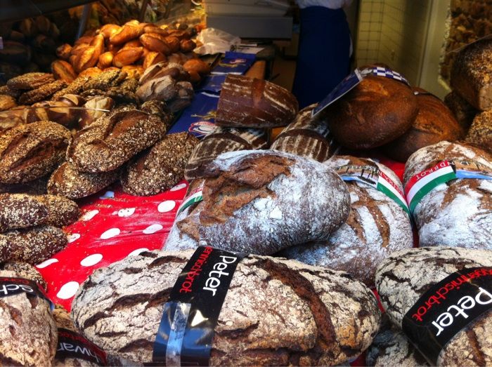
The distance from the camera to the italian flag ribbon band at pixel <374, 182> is forty-three inches.
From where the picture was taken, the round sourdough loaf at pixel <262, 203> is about thirty-seven inches away.
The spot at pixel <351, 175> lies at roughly forty-three inches from the camera.
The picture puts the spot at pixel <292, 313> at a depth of thirty-one inches.
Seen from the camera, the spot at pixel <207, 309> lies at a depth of thirty-one inches.
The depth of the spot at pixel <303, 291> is thirty-three inches.
